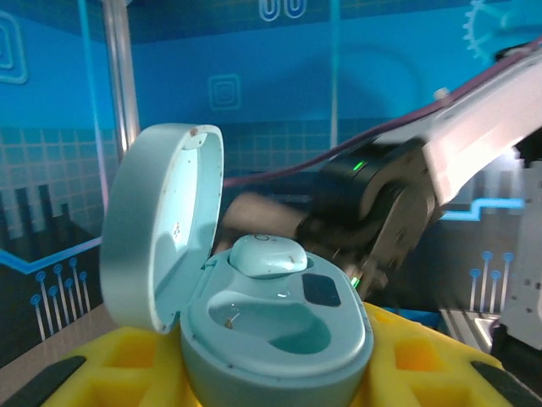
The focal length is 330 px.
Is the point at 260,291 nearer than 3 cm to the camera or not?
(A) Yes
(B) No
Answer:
B
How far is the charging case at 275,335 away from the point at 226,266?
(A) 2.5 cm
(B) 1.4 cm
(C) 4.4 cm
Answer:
A
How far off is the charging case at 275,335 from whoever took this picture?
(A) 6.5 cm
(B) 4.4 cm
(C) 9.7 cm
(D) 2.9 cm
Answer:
A
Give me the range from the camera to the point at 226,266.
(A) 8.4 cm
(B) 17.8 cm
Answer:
A
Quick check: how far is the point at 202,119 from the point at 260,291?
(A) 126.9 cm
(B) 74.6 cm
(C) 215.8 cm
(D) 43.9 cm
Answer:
B
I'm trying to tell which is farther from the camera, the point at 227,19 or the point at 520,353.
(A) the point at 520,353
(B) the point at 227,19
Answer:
B
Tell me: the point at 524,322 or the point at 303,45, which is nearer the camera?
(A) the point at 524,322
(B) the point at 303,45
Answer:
A
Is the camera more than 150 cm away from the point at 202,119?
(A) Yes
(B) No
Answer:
B
